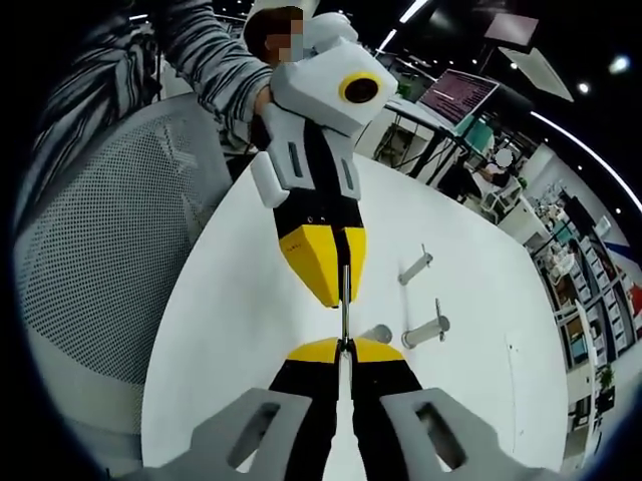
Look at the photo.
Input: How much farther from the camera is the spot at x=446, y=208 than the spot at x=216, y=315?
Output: 35.2 cm
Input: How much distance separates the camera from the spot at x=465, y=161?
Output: 198.2 cm
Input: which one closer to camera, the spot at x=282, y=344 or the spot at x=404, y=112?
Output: the spot at x=282, y=344
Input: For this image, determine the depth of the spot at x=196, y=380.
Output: 13.4 cm
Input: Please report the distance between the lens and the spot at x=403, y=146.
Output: 205.8 cm
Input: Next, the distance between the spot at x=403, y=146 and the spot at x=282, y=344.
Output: 235.1 cm
